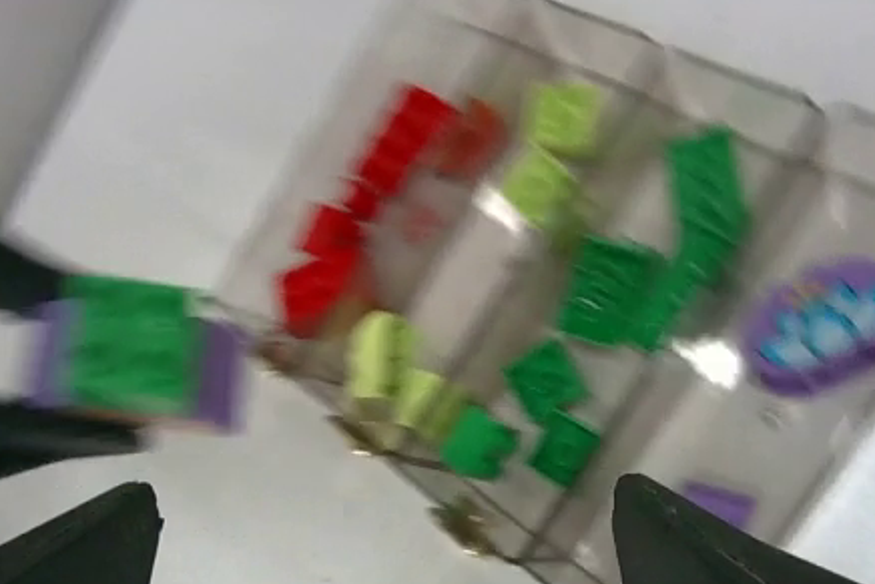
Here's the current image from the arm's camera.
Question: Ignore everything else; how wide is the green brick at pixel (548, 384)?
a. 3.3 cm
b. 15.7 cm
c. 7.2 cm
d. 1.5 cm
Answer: a. 3.3 cm

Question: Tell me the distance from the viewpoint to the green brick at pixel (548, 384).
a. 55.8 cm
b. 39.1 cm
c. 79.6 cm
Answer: b. 39.1 cm

